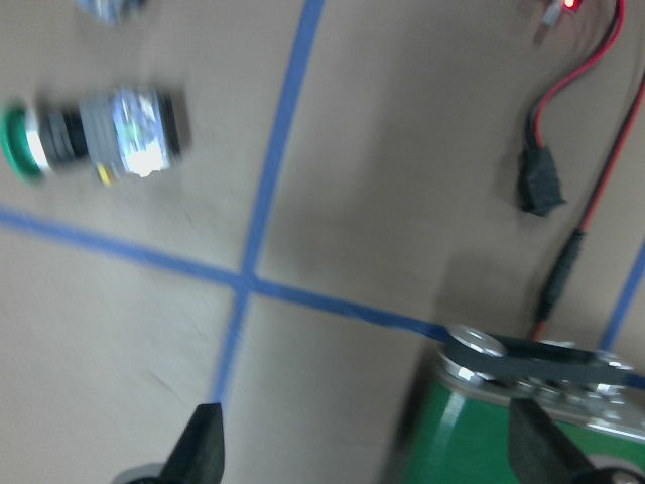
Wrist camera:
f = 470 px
In the tool frame, the green button at pixel (91, 135) is offset from the fingertips by 12.9 cm left, 10.2 cm up and 8.2 cm forward.
